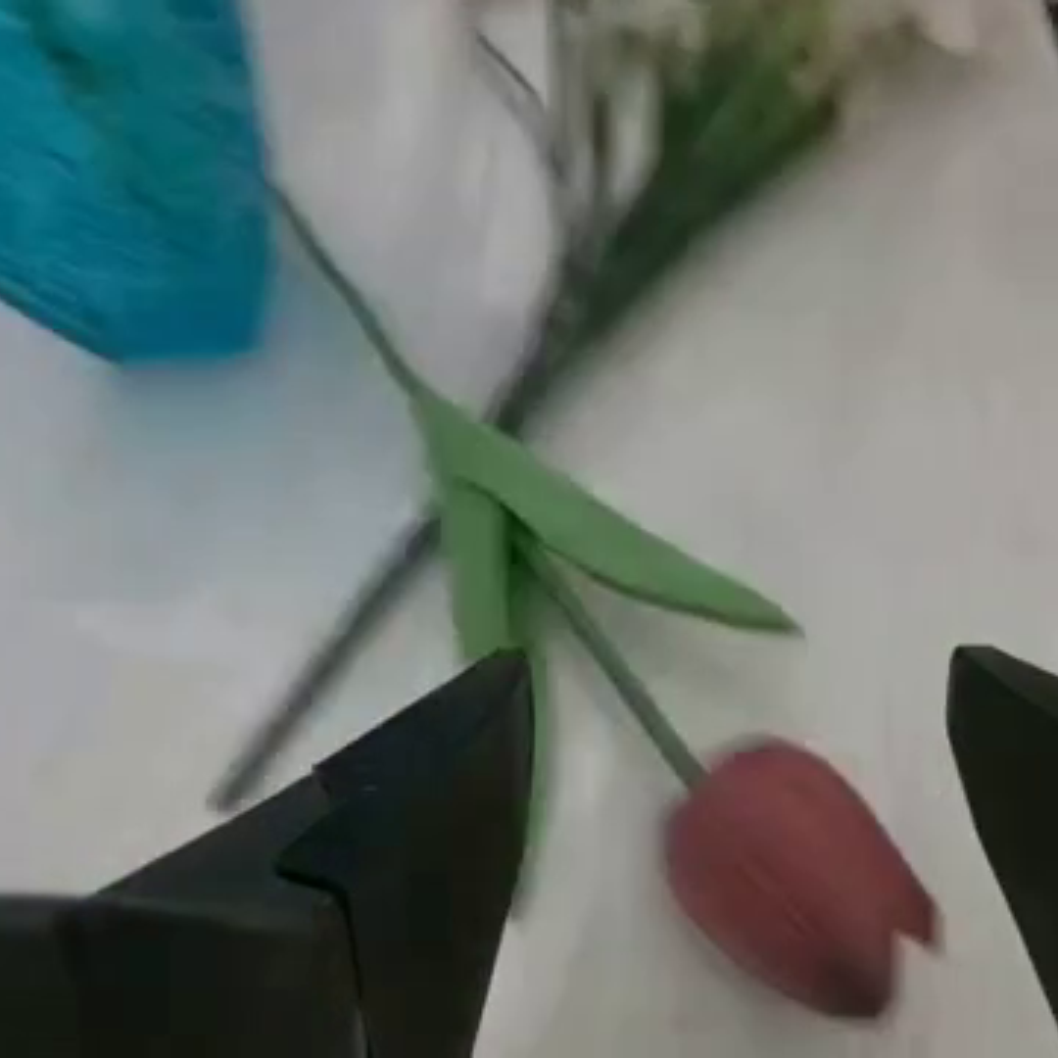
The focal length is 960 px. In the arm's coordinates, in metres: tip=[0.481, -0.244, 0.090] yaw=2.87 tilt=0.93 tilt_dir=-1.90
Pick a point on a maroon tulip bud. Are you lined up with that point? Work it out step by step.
Maroon tulip bud: at (794, 877)
Spot straight below the gripper: (692, 827)
Error right in the image ≈ 0.015 m
Error up in the image ≈ -0.008 m
Image right, in the arm's axes = (cos(yaw), sin(yaw)) = (cos(2.87), sin(2.87)) = (-0.963, 0.268)
Image up, in the arm's axes = (-sin(yaw), cos(yaw)) = (-0.268, -0.963)
Move = error right × image right + error up × image up = 0.015 × (-0.963, 0.268) + (-0.008) × (-0.268, -0.963) = (-0.012, 0.012) m
Goal = tip + move = (0.481, -0.244) + (-0.012, 0.012) = (0.469, -0.232) m
Distance to move = √((-0.012)² + 0.012²) = 0.017 m
Lined up (within 0.02 m)? 0.017 < 0.02, so yes
